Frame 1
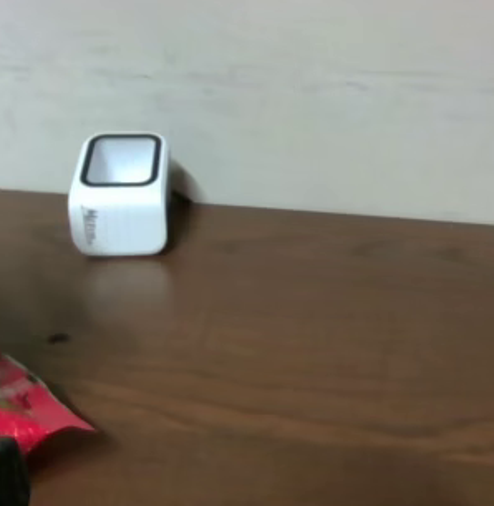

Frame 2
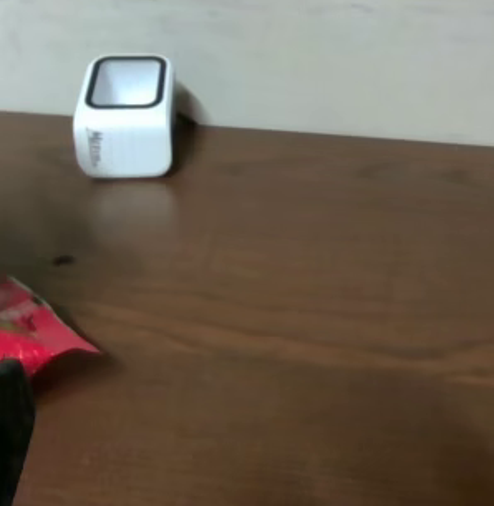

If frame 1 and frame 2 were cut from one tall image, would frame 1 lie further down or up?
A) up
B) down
A)
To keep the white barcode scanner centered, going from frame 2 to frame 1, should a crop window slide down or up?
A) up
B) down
B)
